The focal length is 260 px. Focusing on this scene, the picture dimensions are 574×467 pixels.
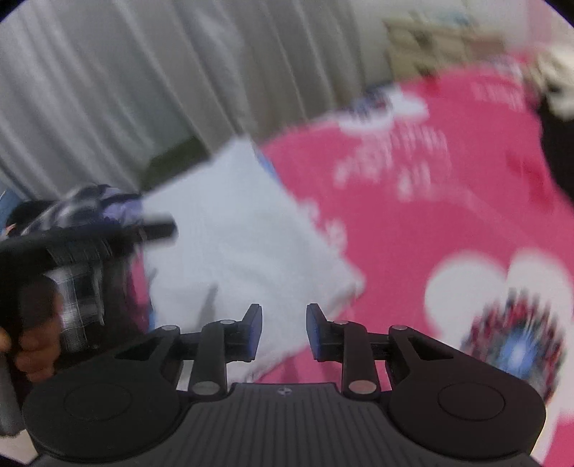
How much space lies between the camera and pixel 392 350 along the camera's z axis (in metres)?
0.079

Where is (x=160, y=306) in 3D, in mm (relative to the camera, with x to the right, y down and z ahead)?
(-137, 65, 269)

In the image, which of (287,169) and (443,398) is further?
(287,169)

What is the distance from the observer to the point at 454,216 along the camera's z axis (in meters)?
0.272

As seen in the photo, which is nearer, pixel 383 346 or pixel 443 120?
pixel 383 346

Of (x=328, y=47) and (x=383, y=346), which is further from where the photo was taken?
(x=328, y=47)

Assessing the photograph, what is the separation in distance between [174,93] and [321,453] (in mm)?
1187

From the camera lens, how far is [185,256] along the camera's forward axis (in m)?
0.295

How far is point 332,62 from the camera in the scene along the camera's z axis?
1.043m

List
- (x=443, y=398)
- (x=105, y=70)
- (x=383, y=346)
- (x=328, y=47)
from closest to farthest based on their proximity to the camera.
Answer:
(x=443, y=398) → (x=383, y=346) → (x=105, y=70) → (x=328, y=47)

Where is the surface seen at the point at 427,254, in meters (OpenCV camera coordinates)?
(0.149, 0.007, 0.256)

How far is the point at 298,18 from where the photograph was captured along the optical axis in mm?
849

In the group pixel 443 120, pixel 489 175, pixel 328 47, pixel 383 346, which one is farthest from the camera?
pixel 328 47

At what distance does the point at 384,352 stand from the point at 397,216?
240 millimetres

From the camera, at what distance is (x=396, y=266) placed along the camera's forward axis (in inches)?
10.20

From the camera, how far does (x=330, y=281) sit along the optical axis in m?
0.252

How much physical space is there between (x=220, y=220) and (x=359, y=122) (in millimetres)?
300

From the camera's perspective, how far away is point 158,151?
3.514 ft

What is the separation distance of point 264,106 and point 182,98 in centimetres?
38.5

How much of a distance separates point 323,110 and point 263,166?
105.9 centimetres

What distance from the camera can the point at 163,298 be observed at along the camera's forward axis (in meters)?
0.273

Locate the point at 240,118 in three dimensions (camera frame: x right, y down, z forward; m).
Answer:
(-0.204, -0.584, 1.103)

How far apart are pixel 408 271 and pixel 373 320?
64 millimetres
